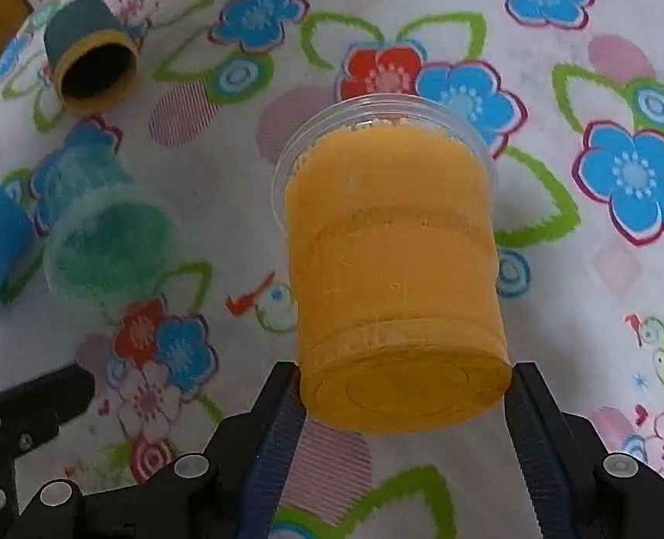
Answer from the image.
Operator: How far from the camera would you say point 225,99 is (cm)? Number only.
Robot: 29.7
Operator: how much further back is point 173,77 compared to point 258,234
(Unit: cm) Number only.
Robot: 5.8
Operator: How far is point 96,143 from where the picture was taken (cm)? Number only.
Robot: 30.7
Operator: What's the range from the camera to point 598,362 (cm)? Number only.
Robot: 20.3
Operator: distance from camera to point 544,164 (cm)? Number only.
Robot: 24.4
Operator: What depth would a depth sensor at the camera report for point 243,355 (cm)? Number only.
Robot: 23.5
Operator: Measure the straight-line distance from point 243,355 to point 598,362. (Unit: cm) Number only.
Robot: 17.7
